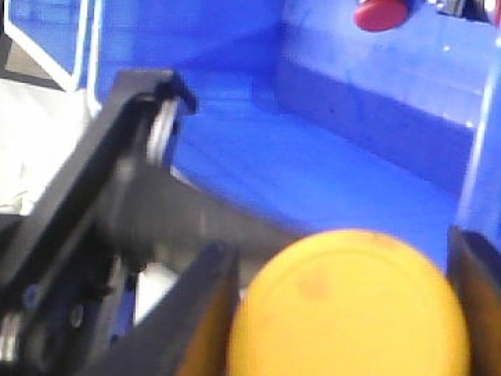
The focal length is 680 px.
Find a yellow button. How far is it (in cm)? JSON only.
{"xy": [349, 357], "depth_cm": 10.1}
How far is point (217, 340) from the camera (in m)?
0.096
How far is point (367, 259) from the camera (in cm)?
10.8
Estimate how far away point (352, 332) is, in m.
0.103
